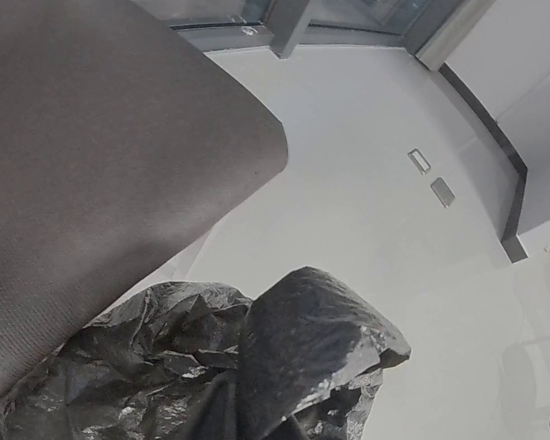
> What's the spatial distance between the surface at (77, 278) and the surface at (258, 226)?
60.0 centimeters
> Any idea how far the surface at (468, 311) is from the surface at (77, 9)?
129.7 centimeters
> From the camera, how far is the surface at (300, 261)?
72.4 centimeters
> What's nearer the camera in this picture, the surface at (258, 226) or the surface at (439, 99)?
The surface at (258, 226)
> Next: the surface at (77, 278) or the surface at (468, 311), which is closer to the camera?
The surface at (77, 278)
